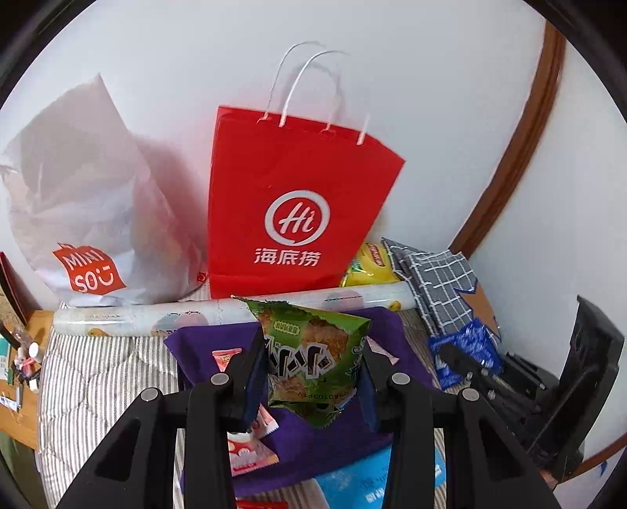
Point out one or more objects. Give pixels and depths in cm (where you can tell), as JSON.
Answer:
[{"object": "long white roll", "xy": [219, 313], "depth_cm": 29.9}, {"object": "white Miniso plastic bag", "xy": [86, 219]}, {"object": "red paper bag", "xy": [289, 204], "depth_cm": 28.5}, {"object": "green snack packet", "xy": [310, 352], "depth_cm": 8.7}, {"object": "purple cloth", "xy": [337, 437], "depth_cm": 24.6}]

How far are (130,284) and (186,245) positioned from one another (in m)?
0.109

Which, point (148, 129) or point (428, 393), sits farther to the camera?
point (148, 129)

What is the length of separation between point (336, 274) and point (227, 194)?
220 mm

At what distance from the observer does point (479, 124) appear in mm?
362

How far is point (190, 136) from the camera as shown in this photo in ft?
0.875

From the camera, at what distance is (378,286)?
1.413 feet

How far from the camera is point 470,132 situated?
0.376m

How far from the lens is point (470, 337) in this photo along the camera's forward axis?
167mm

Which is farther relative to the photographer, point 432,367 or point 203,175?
point 432,367

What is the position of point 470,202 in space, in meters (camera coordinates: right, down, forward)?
(0.452, -0.197, 0.546)

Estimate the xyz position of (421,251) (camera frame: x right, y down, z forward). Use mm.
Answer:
(293, -53, 583)

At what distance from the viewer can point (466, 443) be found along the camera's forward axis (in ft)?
0.140

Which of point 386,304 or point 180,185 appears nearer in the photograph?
point 180,185

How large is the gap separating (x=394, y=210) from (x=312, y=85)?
0.320 m

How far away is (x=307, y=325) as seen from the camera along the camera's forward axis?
0.088 meters

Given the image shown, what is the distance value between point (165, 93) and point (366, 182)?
296 millimetres

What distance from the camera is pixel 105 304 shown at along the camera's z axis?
239 millimetres
